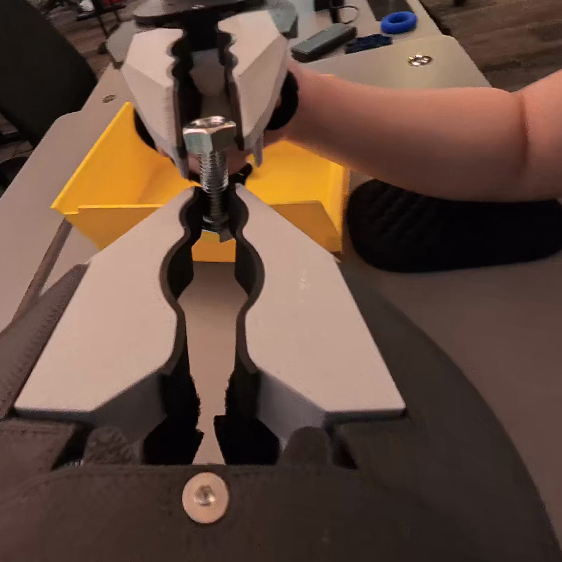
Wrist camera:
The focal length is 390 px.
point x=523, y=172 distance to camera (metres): 0.353
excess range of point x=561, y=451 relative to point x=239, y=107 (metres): 0.187
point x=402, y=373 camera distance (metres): 0.077
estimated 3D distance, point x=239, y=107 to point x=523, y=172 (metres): 0.315
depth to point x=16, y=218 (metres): 0.540
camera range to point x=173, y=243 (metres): 0.099
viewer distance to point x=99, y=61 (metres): 2.742
